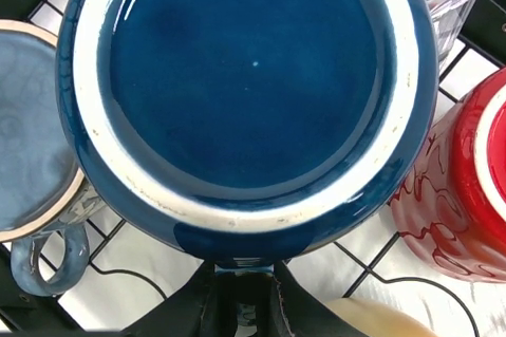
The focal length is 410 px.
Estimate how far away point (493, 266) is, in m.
0.16
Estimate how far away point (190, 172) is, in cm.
8.6
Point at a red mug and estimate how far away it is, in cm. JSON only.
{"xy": [484, 203], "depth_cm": 14.2}
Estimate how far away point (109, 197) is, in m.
0.09
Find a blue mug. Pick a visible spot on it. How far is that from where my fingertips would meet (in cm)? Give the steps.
Where the fingertips would meet: pixel (244, 263), depth ≈ 14.9 cm
Blue mug: pixel (247, 97), depth ≈ 8.6 cm
Forward = object depth - fingertip depth = 8.6 - 14.9 = -6.3 cm
Right of the fingertips ≈ 0.0 cm
Down from the fingertips ≈ -4.3 cm
Total distance = √(forward² + right² + down²) = √((-6.3)² + 0.0² + (-4.3)²) = 7.6 cm
